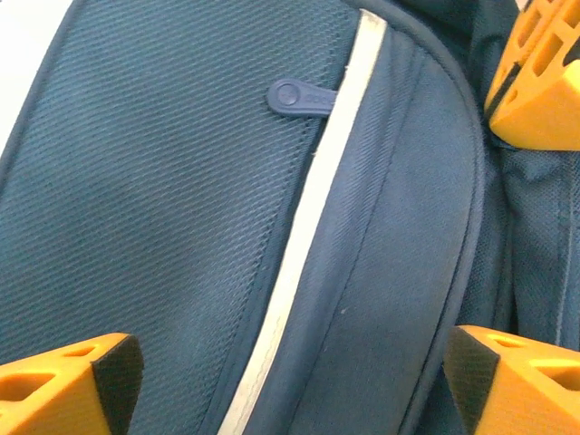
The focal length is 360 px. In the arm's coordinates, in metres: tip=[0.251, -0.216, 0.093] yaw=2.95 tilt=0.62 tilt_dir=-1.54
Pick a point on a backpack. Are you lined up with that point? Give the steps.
Backpack: at (270, 189)
Going straight down, the gripper lands at: (303, 335)
Offset right in the picture ~ -0.011 m
Offset up in the picture ~ 0.047 m
Picture right, in the arm's axes = (cos(yaw), sin(yaw)) = (cos(2.95), sin(2.95)) = (-0.982, 0.190)
Picture up, in the arm's axes = (-sin(yaw), cos(yaw)) = (-0.190, -0.982)
Move = offset right * picture right + offset up * picture up = -0.011 * (-0.982, 0.190) + 0.047 * (-0.190, -0.982) = (0.002, -0.048) m
Goal = tip + move = (0.251, -0.216) + (0.002, -0.048) = (0.253, -0.264) m
Distance to move = sqrt(0.002**2 + (-0.048)**2) = 0.048 m
Lined up (within 0.02 m)? 0.048 >= 0.02, so no
